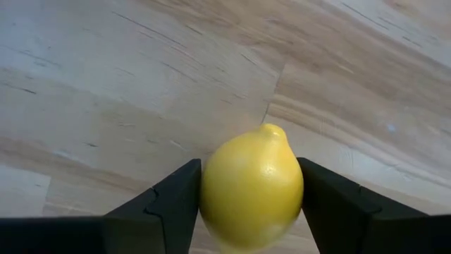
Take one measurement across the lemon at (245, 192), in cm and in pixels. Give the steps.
Physical size ~ 4.4 cm
Opposite edges: (200, 213), (300, 169)
Size in the image = sqrt((300 - 200)**2 + (213 - 169)**2) = 109 px
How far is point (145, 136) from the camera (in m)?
0.111
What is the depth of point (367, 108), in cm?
12.7
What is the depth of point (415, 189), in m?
0.145
